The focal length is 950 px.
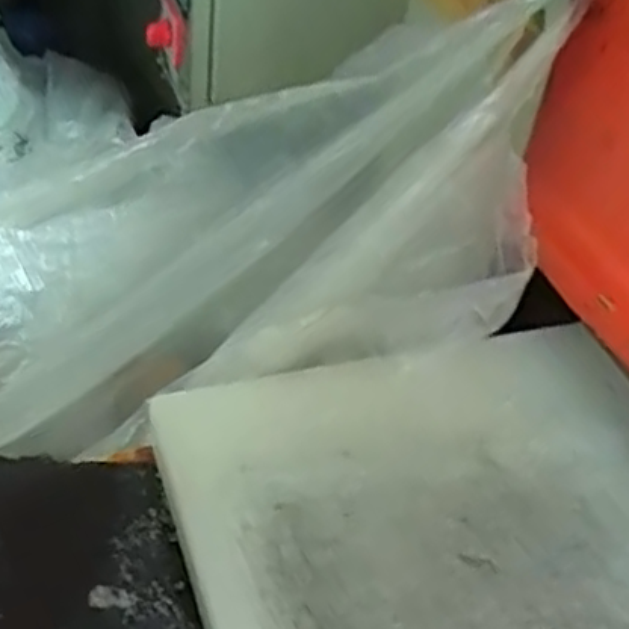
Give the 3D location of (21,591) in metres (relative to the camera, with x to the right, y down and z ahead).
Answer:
(-0.150, 0.143, 0.470)

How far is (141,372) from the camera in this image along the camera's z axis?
0.696m

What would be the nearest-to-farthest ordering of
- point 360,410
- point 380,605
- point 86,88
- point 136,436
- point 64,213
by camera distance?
point 380,605 → point 360,410 → point 136,436 → point 64,213 → point 86,88

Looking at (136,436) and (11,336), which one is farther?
(11,336)

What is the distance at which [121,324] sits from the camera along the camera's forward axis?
26.24 inches

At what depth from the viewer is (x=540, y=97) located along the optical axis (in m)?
0.564

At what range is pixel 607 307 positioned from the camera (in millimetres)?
558

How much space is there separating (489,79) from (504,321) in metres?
0.139

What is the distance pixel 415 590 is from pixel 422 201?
0.223 metres

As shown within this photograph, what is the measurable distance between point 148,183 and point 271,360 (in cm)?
19.8

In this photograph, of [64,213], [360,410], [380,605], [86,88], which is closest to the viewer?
[380,605]

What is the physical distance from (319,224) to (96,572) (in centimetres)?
26.3

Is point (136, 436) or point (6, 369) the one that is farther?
point (6, 369)

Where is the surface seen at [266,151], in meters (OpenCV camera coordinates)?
(-0.032, -0.107, 0.634)

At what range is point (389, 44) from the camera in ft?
1.900

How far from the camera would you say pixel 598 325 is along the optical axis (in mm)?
561

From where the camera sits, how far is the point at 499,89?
0.540m

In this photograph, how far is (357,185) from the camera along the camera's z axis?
1.982 ft

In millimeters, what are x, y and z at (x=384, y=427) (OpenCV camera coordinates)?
(40, 65, 547)

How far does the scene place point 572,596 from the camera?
0.482m

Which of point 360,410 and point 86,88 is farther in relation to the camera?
point 86,88

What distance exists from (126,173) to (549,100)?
0.304m

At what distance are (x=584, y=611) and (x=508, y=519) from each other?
0.060 m
